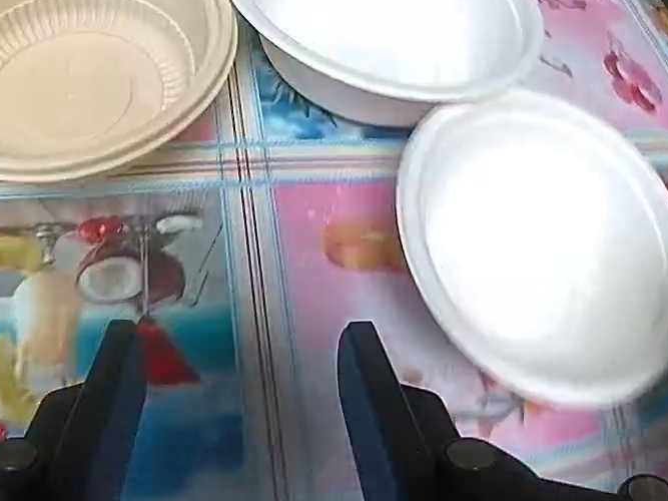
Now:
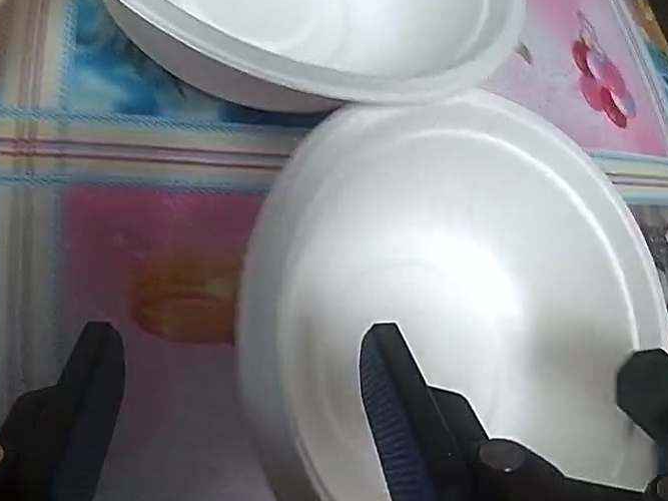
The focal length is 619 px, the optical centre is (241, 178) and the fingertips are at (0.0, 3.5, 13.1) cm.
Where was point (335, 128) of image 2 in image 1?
[427, 124]
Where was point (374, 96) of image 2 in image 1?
[449, 97]
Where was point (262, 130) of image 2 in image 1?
[391, 141]
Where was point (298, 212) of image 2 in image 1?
[419, 183]
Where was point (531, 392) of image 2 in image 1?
[601, 294]
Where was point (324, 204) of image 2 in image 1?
[434, 175]
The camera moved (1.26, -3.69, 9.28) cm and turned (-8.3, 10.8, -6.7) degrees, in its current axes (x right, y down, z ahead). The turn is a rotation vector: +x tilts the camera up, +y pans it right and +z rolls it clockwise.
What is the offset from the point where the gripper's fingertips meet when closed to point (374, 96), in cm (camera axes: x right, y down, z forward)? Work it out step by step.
Match in image 1: (449, 97)
Lens distortion: small
Without the rotation = (449, 97) rotated by (8.3, -10.8, 6.7) degrees = (342, 27)
Shift in y = 27 - 96 = -69 px
Pixels from centre = 27 - 178 = -151 px
Depth = (focal length · move down - pixels from centre · move ahead) / shift = (619 · (-3.69) - (-151) · 9.28) / (-69) = (-2284.11 - (-1401.28)) / (-69) = -882.83 / (-69) = 12.8 cm
Right of the camera = (x - centre x) · depth / focal length = (374 - 241) · 12.8 / 619 = 2.8 cm
Down from the camera = (y - centre y) · depth / focal length = (96 - 178) · 12.8 / 619 = -1.7 cm
From the fingertips = (right, down, depth) - fingertips = (2.8, -1.7, 12.8) - (0.0, 3.5, 13.1) = (2.8, -5.2, -0.3) cm
Would closing now pinch that exact spot? no
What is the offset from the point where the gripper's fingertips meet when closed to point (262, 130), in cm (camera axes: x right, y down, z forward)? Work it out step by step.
Match in image 1: (391, 141)
Lens distortion: small
Without the rotation = (391, 141) rotated by (8.3, -10.8, 6.7) degrees = (282, 63)
Shift in y = 63 - 130 = -67 px
Pixels from centre = 63 - 178 = -115 px
Depth = (focal length · move down - pixels from centre · move ahead) / shift = (619 · (-3.69) - (-115) · 9.28) / (-67) = (-2284.11 - (-1067.2)) / (-67) = -1216.91 / (-67) = 18.2 cm
Right of the camera = (x - centre x) · depth / focal length = (262 - 241) · 18.2 / 619 = 0.6 cm
Down from the camera = (y - centre y) · depth / focal length = (130 - 178) · 18.2 / 619 = -1.4 cm
From the fingertips = (right, down, depth) - fingertips = (0.6, -1.4, 18.2) - (0.0, 3.5, 13.1) = (0.6, -4.9, 5.1) cm
Would closing now pinch that exact spot? no
